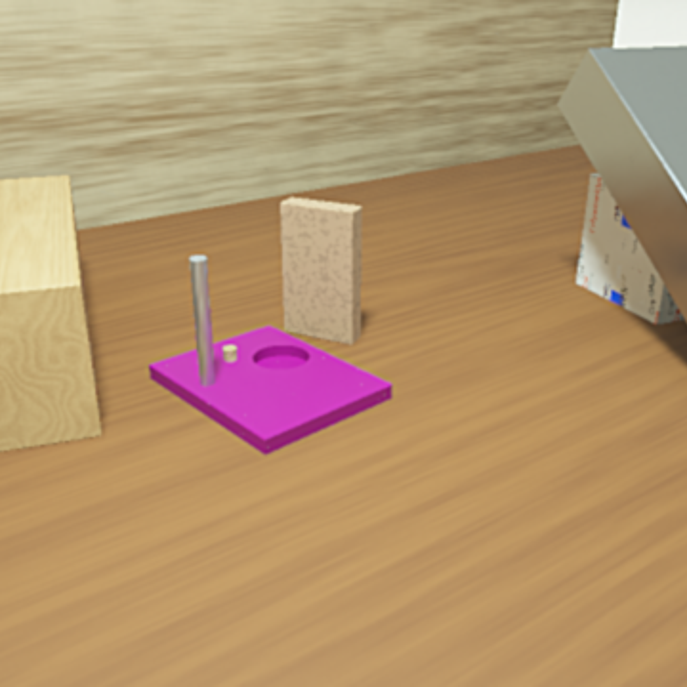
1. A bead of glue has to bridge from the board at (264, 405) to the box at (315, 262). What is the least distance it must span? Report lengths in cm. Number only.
1.2
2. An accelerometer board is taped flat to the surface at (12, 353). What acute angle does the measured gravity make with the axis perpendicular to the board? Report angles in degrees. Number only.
90
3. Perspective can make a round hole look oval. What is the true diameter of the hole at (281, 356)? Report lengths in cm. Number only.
3.1
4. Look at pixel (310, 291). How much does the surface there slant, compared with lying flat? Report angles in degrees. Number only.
90
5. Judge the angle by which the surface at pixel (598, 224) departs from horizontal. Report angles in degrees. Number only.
90
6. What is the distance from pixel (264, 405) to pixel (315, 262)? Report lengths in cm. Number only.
10.6
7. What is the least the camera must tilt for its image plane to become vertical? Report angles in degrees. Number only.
24
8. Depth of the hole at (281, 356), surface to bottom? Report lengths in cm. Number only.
0.7
